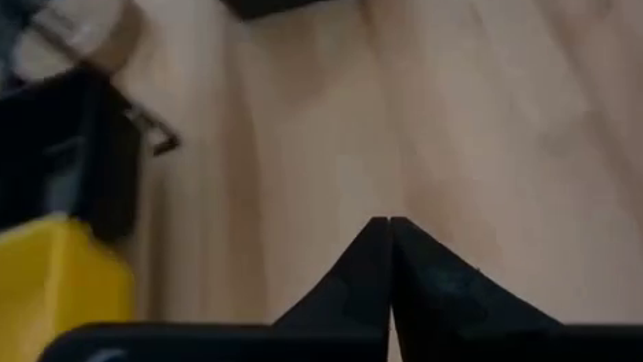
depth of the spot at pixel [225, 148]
Roughly 0.395 meters.
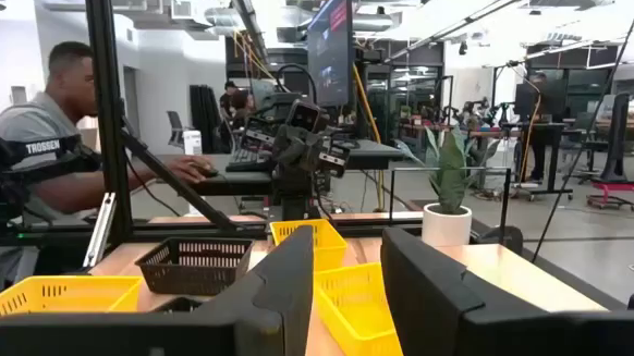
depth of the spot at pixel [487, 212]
Roughly 3.526 meters.
